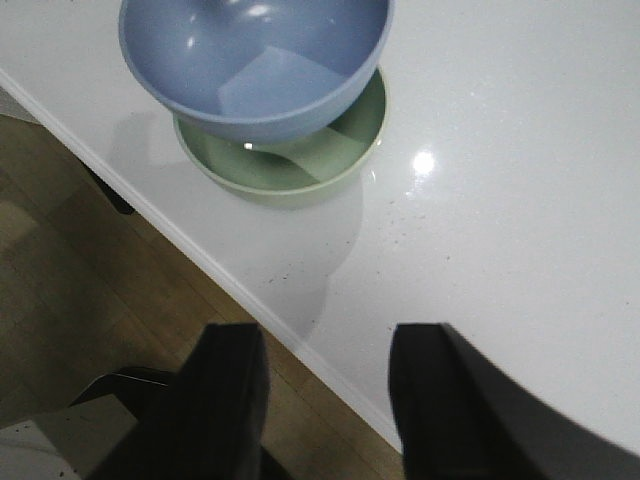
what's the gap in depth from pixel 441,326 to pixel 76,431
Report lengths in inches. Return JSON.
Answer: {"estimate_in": 24.9}
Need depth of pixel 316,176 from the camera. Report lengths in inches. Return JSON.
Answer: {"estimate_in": 13.3}
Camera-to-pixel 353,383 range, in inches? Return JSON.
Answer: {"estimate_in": 11.5}
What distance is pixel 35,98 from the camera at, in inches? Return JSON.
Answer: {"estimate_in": 15.2}
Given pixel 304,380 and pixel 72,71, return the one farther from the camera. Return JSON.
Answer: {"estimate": "pixel 304,380"}
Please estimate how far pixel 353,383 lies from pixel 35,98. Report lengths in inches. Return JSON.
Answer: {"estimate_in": 12.7}
